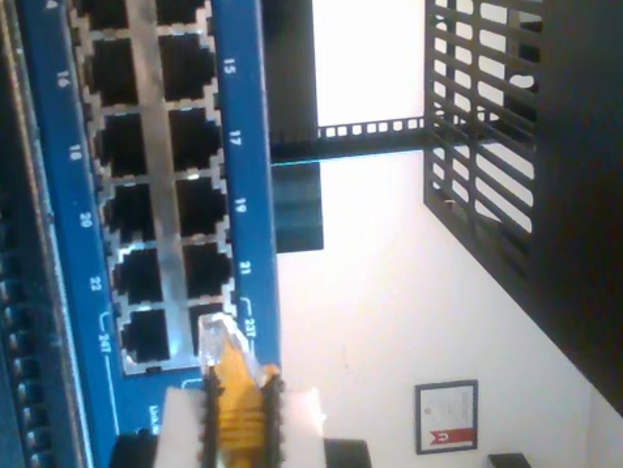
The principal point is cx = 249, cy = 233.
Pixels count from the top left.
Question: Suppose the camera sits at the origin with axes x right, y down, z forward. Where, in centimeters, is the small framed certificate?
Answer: (92.8, 82.3, 380.9)

